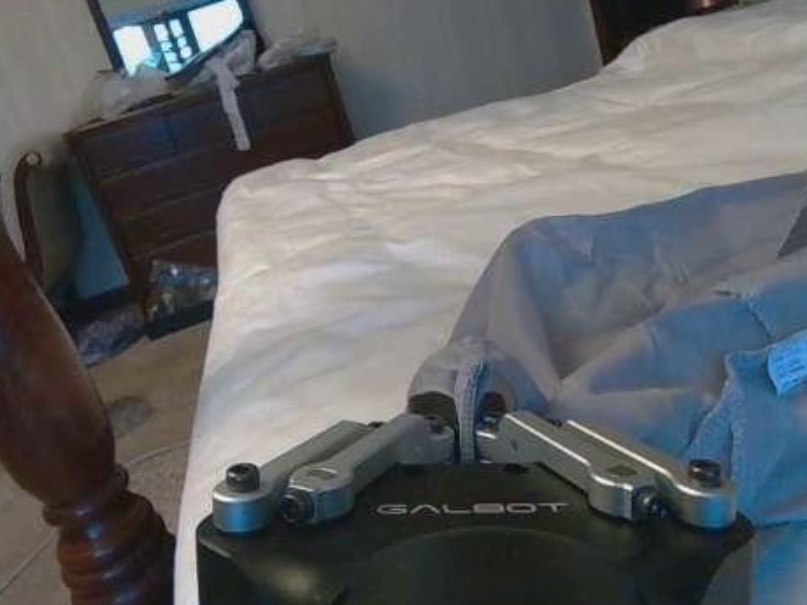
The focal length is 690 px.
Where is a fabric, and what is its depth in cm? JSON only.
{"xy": [353, 253], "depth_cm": 76.5}
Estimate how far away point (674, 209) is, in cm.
44.3
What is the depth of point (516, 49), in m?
3.835
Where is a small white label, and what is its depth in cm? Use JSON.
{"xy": [799, 360], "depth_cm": 29.0}
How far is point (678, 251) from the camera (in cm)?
42.0
